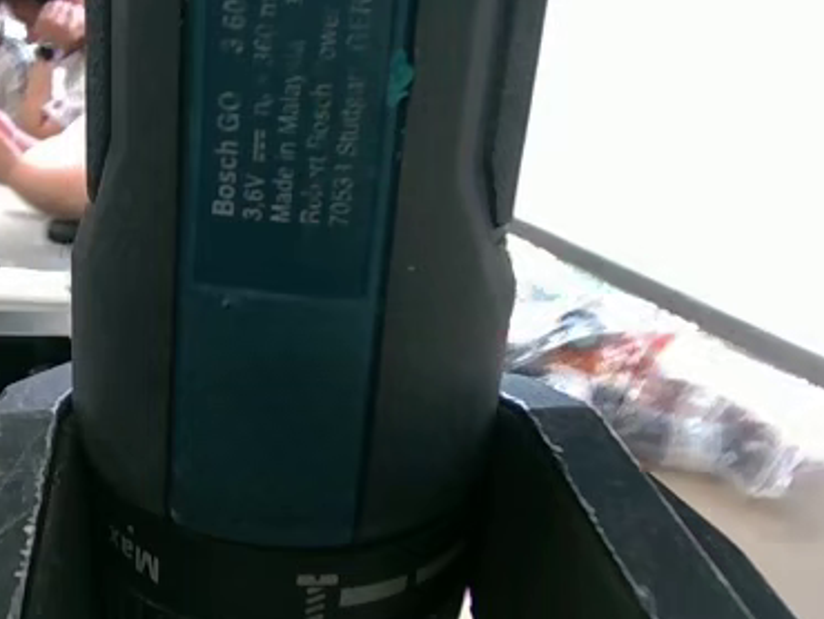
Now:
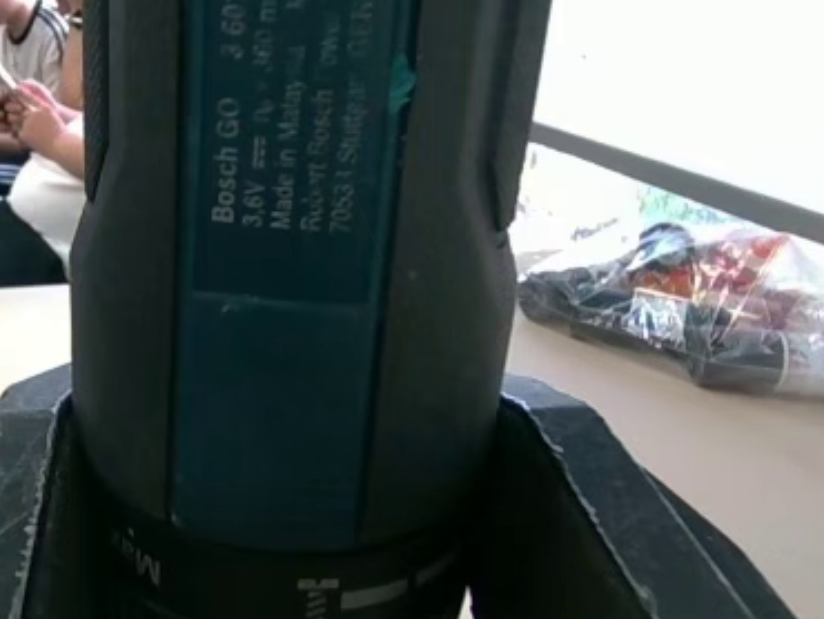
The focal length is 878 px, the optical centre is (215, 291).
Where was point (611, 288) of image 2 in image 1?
[532, 362]
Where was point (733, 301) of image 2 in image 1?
[634, 384]
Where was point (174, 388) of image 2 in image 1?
on the gripper
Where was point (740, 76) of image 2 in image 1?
[653, 179]
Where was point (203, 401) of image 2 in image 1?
on the gripper
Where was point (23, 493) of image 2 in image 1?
on the gripper
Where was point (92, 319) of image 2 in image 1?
on the gripper
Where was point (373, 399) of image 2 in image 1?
on the gripper
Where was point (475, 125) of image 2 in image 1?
on the gripper
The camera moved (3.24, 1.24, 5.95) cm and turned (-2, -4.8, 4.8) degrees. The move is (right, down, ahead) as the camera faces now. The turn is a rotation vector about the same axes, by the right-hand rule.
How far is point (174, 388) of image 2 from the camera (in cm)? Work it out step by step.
Match in image 1: it moves with the camera, so can't triangulate
Depth ~ 6.6 cm
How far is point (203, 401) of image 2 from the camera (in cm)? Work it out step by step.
Match in image 1: it moves with the camera, so can't triangulate
Depth ~ 6.6 cm
